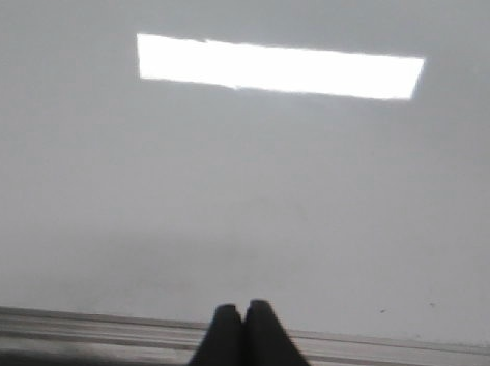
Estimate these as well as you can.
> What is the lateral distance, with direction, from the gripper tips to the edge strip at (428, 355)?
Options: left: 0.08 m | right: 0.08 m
right: 0.08 m
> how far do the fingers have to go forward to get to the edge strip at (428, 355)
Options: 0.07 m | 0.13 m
0.07 m
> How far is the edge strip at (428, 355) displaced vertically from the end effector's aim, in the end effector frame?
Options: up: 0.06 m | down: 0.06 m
down: 0.06 m
